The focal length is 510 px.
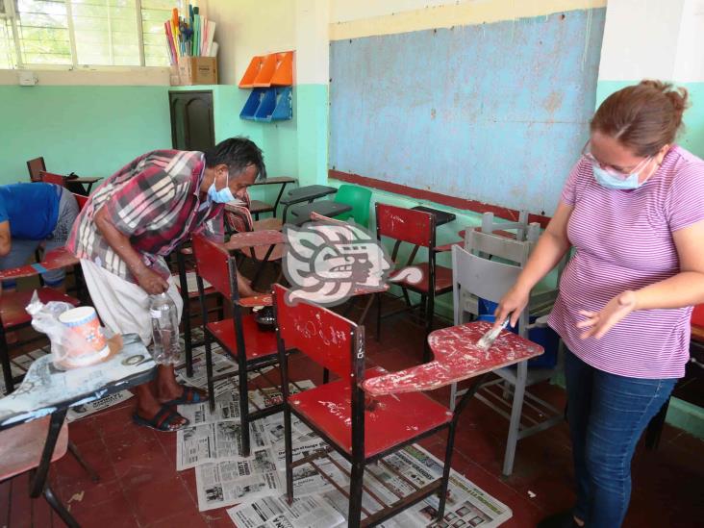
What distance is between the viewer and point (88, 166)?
564cm

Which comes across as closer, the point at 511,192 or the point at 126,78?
the point at 511,192

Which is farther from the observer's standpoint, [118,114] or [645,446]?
[118,114]

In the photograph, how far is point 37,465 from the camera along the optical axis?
1.38 metres

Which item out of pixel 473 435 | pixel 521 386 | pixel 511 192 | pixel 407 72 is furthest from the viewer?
pixel 407 72

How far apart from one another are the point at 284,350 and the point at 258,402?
0.90 meters

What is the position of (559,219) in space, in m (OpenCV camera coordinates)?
(0.59, -0.13, 1.45)

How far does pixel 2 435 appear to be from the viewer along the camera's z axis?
1498mm

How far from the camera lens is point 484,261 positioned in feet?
6.01

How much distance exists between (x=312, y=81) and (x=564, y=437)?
324 centimetres

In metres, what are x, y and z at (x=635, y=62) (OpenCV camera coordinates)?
(1.19, -0.85, 2.14)

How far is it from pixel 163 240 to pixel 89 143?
13.9ft

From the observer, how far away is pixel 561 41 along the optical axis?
2.50 meters

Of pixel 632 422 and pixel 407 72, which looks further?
pixel 407 72

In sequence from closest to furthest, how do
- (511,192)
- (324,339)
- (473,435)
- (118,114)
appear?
1. (324,339)
2. (473,435)
3. (511,192)
4. (118,114)

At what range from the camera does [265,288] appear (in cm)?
391

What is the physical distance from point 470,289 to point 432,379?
78 centimetres

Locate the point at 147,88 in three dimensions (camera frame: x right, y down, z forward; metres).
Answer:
(-2.32, -1.99, 5.79)

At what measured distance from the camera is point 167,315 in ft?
7.44

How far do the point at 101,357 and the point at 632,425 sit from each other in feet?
4.43

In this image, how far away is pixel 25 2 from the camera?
17.3ft

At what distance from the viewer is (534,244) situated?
90.6 inches

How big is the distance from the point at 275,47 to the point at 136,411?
11.8 feet
